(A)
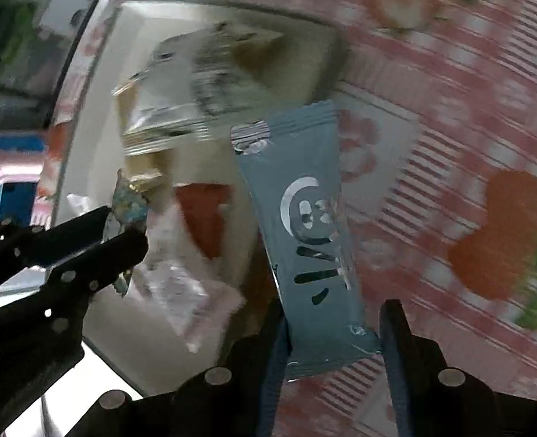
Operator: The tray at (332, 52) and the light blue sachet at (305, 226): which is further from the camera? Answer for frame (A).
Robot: The tray
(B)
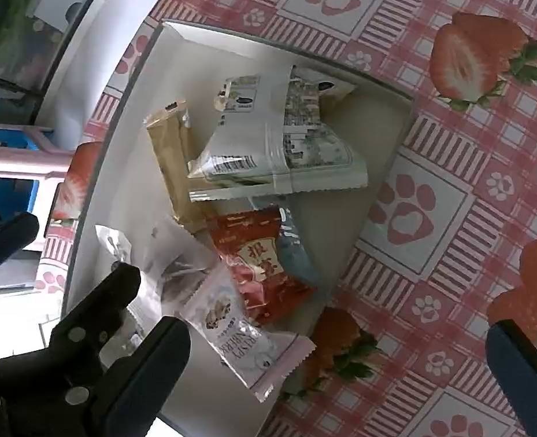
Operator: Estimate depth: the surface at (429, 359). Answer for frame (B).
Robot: ~21.6 cm
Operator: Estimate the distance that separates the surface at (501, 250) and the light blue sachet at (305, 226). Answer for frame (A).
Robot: ~13.6 cm
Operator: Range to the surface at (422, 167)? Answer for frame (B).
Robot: ~21.2 cm
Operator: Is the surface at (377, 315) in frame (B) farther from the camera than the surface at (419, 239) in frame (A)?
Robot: Yes
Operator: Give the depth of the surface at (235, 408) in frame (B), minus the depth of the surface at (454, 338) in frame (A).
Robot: 8.5 cm
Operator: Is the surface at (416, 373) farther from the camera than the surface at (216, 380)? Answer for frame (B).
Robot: No
